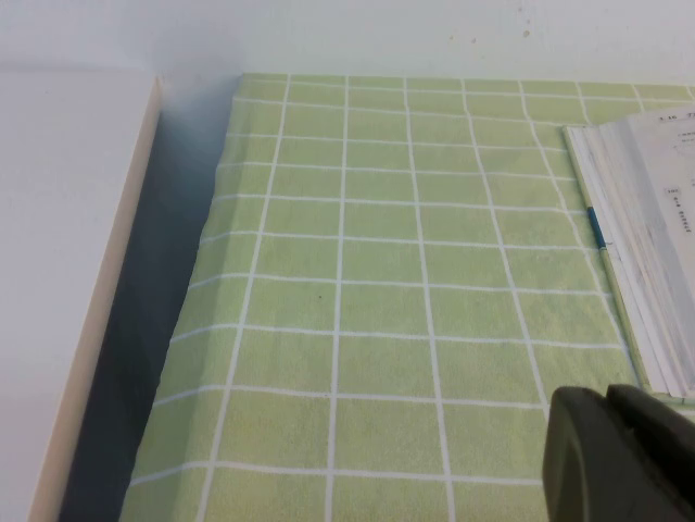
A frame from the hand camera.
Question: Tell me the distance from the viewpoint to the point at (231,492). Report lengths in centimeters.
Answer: Depth: 28 cm.

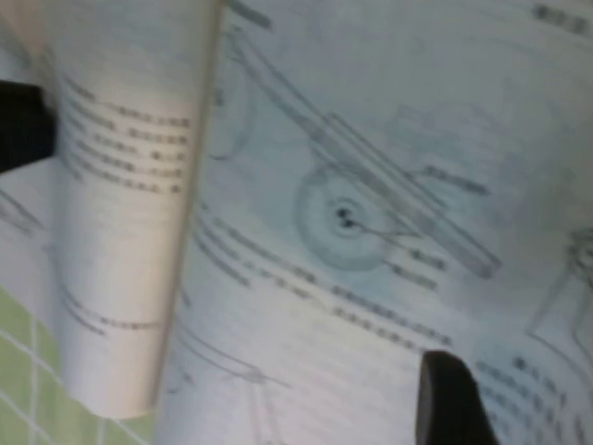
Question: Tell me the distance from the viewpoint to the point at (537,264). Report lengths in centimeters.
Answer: Depth: 14 cm.

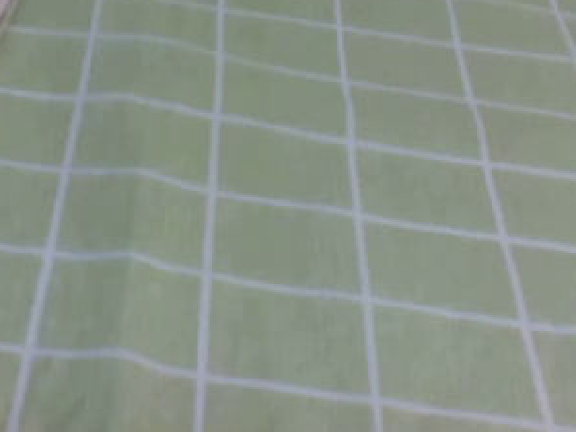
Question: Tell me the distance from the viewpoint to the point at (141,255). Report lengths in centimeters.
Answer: Depth: 35 cm.

